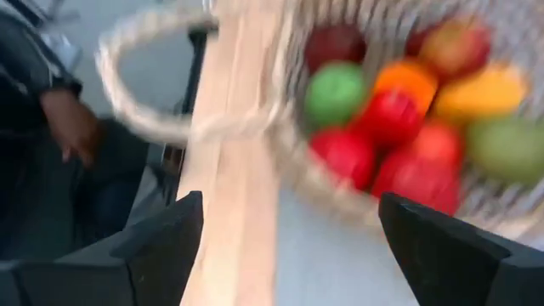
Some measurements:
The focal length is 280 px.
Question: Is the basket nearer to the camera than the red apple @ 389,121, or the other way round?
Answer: the red apple

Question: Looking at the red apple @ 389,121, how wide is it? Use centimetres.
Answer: 5.3 cm

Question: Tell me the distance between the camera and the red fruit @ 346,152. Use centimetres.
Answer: 24.9 cm

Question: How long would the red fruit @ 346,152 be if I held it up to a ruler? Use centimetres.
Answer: 6.2 cm

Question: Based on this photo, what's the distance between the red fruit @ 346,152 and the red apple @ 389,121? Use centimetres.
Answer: 4.8 cm

